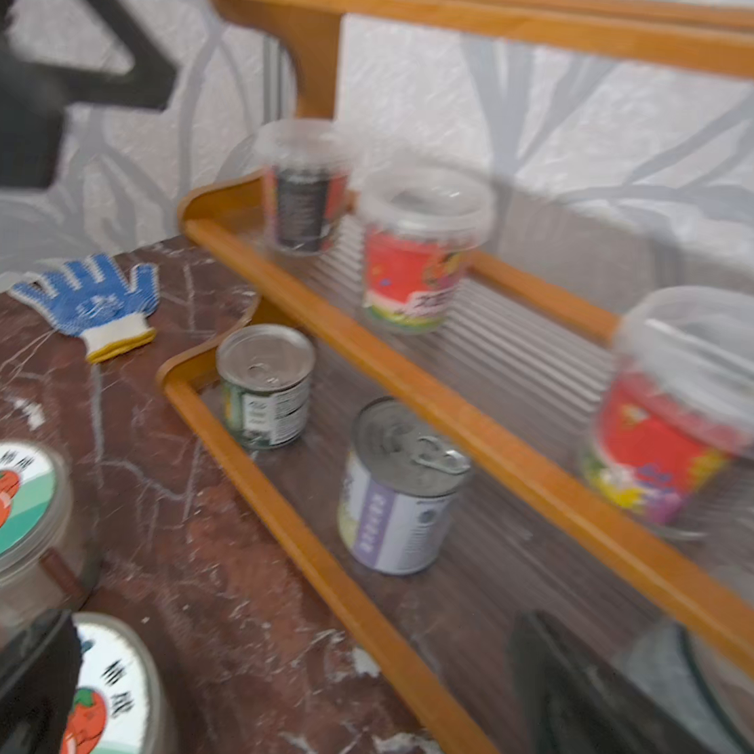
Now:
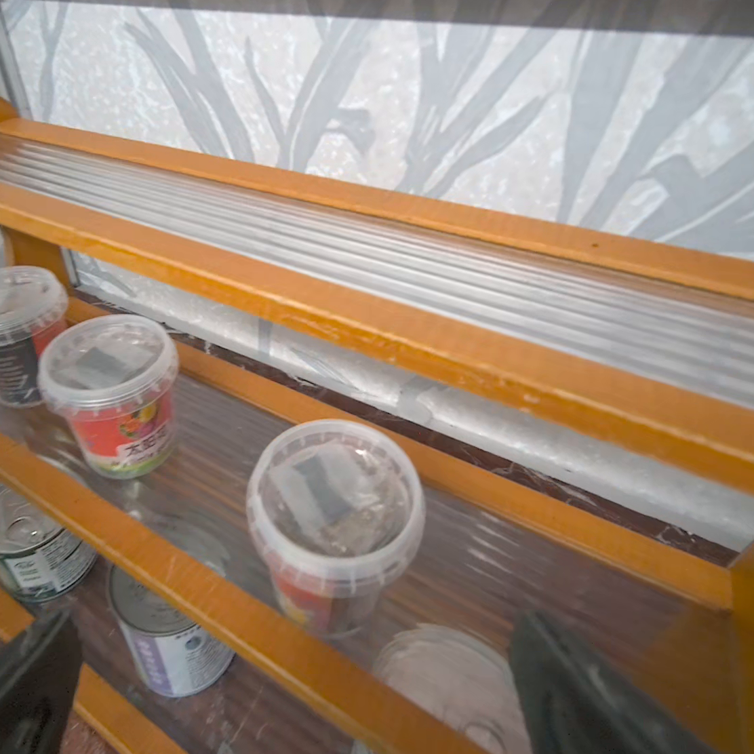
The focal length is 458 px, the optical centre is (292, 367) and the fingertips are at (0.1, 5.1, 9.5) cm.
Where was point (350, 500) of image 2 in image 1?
out of view
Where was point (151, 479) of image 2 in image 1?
[415, 344]
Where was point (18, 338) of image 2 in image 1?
[321, 177]
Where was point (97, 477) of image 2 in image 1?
[371, 324]
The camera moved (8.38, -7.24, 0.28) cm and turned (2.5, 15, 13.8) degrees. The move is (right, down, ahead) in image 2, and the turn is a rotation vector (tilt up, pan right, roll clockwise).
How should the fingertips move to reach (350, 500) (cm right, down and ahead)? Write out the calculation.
In image 1: out of view, so can't triangulate
Depth: about 18.2 cm
Right of the camera: about 2.3 cm
Down from the camera: about 4.9 cm
Offset = (right, down, depth) - fingertips = (2.3, 4.9, 18.2) - (0.1, 5.1, 9.5) = (2.2, -0.2, 8.7) cm
If I closed now, would that point be between the fingertips? no
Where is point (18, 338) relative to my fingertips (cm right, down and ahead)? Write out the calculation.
In image 1: (321, 177)
Lens distortion: small
Corrected for the turn = (321, 177) rotated by (-2.5, -15, -13.8) degrees = (157, 208)
Parallax in x = 157 - 18 = 139 px
Pixels from centre = 157 - 292 = -135 px
Depth = (focal length * move right - pixels from centre * move ahead) / parallax = (458 * 8.38 - (-135) * 0.28) / 139 = (3838.04 - (-37.8)) / 139 = 3875.84 / 139 = 27.9 cm
Right of the camera = (x - centre x) * depth / focal length = (18 - 292) * 27.9 / 458 = -16.7 cm
Down from the camera = (y - centre y) * depth / focal length = (338 - 367) * 27.9 / 458 = -1.8 cm
Offset = (right, down, depth) - fingertips = (-16.7, -1.8, 27.9) - (0.1, 5.1, 9.5) = (-16.8, -6.9, 18.4) cm
If I closed now, would that point be between the fingertips? no
